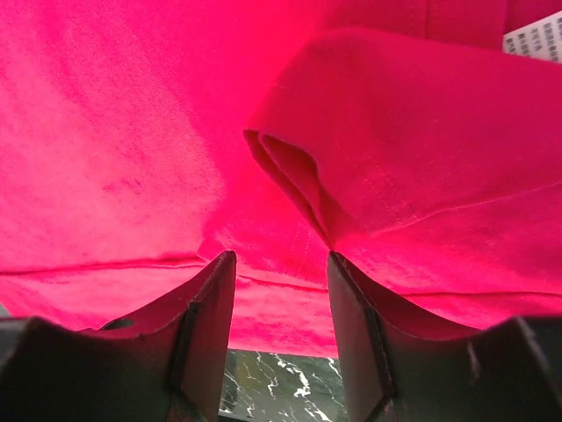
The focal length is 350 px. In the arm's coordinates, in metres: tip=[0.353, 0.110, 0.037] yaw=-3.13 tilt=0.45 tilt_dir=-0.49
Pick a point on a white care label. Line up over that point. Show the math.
White care label: at (537, 40)
Going straight down, the gripper lands at: (297, 230)
Error right in the image ~ 0.067 m
Error up in the image ~ 0.088 m
Image right, in the arm's axes = (cos(yaw), sin(yaw)) = (cos(-3.13), sin(-3.13)) = (-1.000, -0.012)
Image up, in the arm's axes = (-sin(yaw), cos(yaw)) = (0.012, -1.000)
Move = error right * image right + error up * image up = 0.067 * (-1.000, -0.012) + 0.088 * (0.012, -1.000) = (-0.066, -0.089) m
Goal = tip + move = (0.353, 0.110) + (-0.066, -0.089) = (0.287, 0.021) m
Length of the move = sqrt((-0.066)**2 + (-0.089)**2) = 0.111 m
Lined up already (within 0.02 m)? 0.111 >= 0.02, so no
